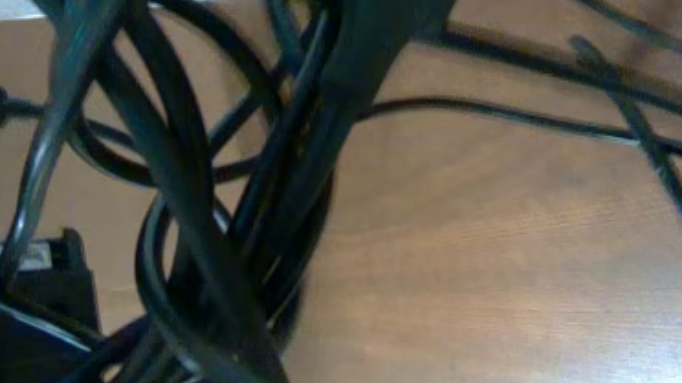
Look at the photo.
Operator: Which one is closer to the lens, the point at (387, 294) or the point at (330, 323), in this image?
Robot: the point at (387, 294)
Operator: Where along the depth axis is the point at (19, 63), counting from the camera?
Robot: approx. 814 mm
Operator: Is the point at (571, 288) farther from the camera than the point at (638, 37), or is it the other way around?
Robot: the point at (571, 288)
